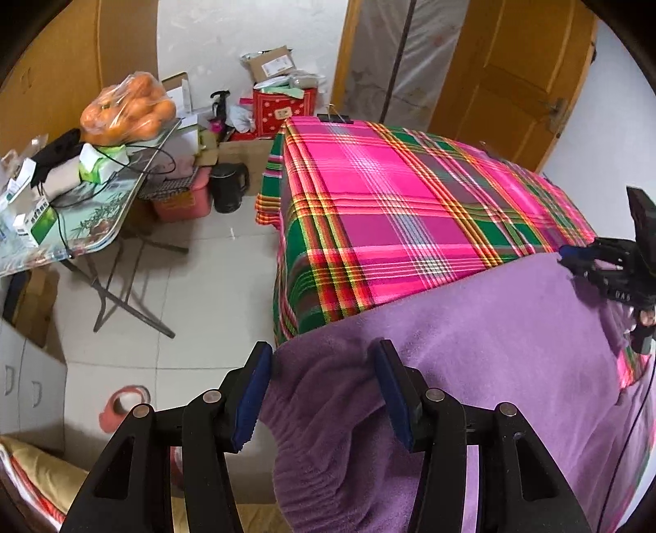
Query: Can you tell how far the surface at (x=423, y=105) is from the camera? (in cm)
Result: 140.9
Query: please estimate depth for the surface at (x=474, y=124)
(in cm)
Result: 108.0
Query: Give the depth of the purple garment at (x=492, y=349) relative to the camera. (in cm)
Result: 12.1
Query: depth of the surface at (x=334, y=374)
(in cm)
Result: 10.9
Query: Compute the depth of the surface at (x=122, y=345) in camera coordinates. (in cm)
Result: 70.5
Query: Which one is farther, camera-wise: the surface at (x=269, y=139) or the surface at (x=341, y=403)?
Result: surface at (x=269, y=139)
Query: What depth would a depth sensor at the camera report for the surface at (x=182, y=197)? (in cm)
Result: 96.6
